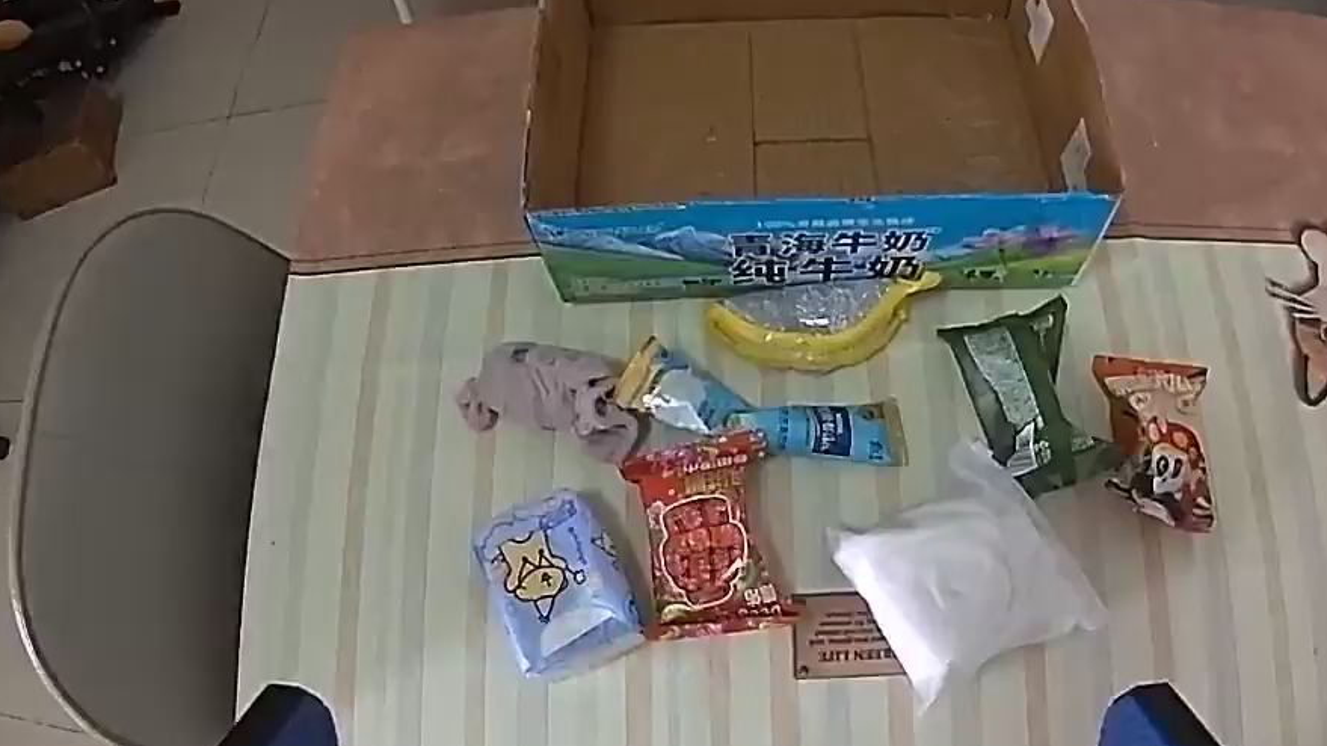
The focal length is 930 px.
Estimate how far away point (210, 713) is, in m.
0.524
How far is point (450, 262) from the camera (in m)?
0.615
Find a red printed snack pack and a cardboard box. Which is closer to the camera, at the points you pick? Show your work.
Red printed snack pack: at (713, 580), depth ≈ 50.4 cm
Cardboard box: at (788, 89), depth ≈ 64.2 cm
Depths: 50.4 < 64.2
Answer: red printed snack pack
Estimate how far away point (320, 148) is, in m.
0.658
